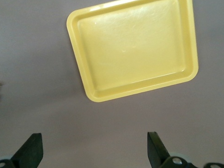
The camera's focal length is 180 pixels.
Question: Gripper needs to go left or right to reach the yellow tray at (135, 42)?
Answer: Looks like right.

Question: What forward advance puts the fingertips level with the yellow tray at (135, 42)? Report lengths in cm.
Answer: Close to 36.0 centimeters.

